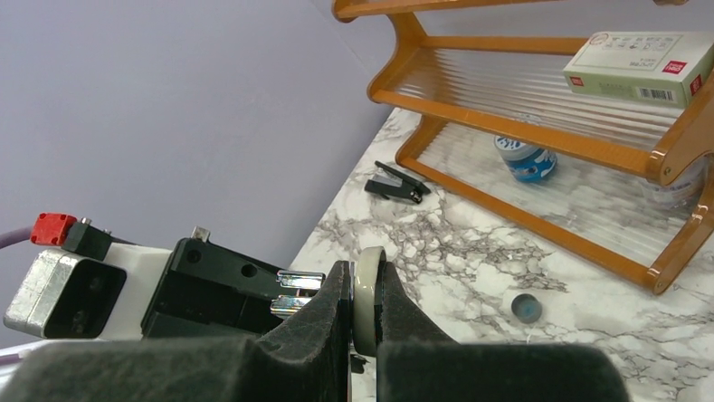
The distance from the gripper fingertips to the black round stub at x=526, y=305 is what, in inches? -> 14.6 in
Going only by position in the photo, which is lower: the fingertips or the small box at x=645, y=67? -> The fingertips
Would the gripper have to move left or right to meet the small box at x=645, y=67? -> Right
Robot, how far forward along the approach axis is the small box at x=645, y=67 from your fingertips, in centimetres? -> 22.6 cm
